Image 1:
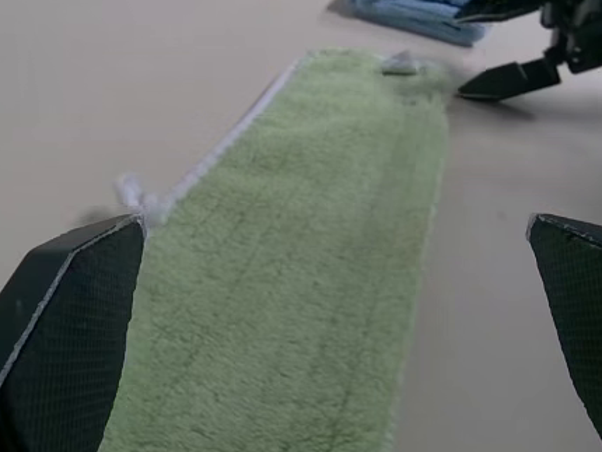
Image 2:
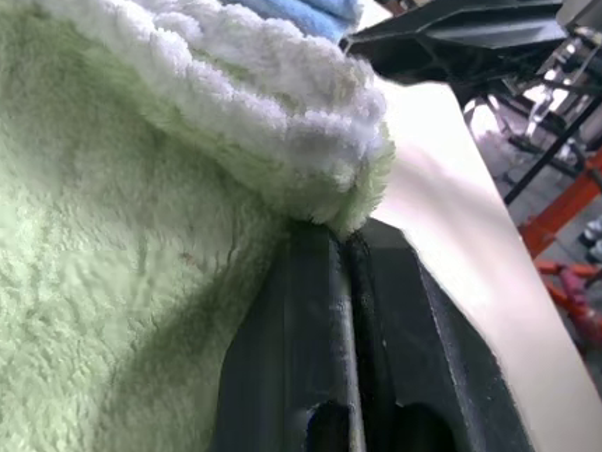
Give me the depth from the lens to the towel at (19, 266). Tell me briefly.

Its depth is about 75 mm.

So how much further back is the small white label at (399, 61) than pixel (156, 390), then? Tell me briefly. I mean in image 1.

254 mm more distance.

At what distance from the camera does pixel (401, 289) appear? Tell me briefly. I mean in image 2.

Maybe 70 mm.

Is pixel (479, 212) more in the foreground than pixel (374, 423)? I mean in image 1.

no

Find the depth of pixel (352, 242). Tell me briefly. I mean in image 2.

Somewhere near 79 mm.

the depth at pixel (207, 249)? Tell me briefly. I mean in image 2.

That's 85 mm.

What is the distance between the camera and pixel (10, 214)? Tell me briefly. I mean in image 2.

Around 79 mm.

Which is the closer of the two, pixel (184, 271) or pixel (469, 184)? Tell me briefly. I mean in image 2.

Pixel (184, 271) is closer to the camera.

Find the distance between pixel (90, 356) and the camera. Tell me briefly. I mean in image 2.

It's roughly 72 mm from the lens.

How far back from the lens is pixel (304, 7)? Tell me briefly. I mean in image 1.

I'd estimate 536 mm.

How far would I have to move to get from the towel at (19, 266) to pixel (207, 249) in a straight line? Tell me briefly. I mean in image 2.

Around 27 mm.

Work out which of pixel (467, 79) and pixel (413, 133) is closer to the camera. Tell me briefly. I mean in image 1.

That's pixel (413, 133).

